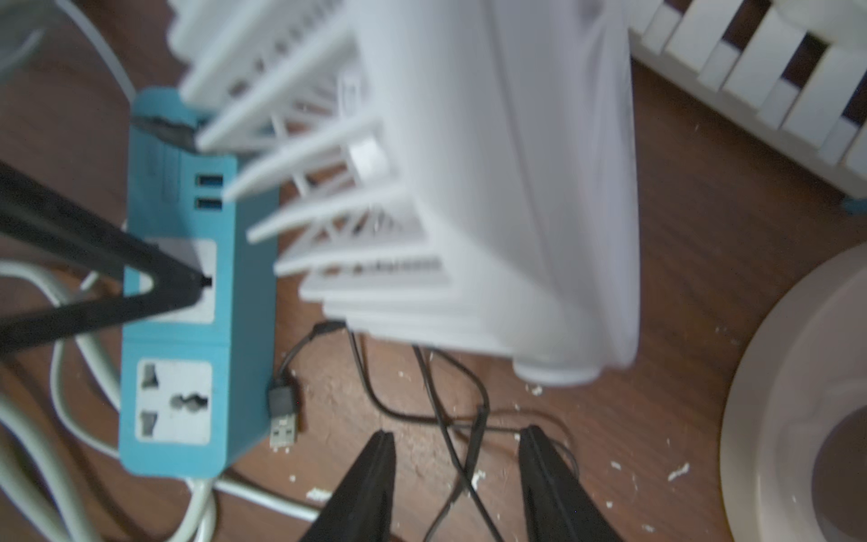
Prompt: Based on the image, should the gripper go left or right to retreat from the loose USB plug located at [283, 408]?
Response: right

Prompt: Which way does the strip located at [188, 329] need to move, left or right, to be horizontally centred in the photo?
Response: right

